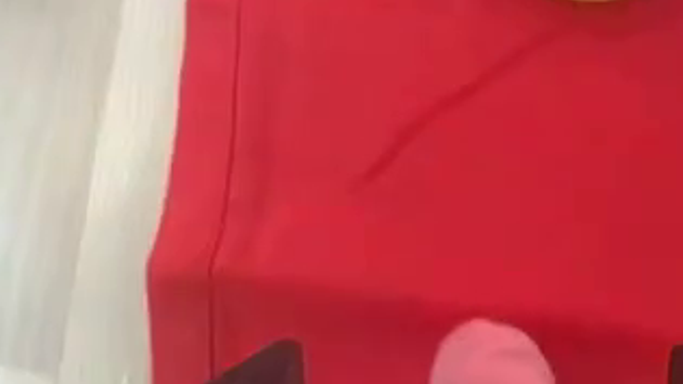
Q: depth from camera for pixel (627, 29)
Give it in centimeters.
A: ~15.1 cm
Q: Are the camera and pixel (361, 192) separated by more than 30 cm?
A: no
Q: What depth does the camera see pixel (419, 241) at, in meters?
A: ~0.155 m
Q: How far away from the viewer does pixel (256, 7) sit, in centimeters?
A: ~16.9 cm
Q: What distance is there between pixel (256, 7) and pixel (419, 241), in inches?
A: ~2.6 in
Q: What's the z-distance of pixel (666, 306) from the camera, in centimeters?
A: ~14.2 cm
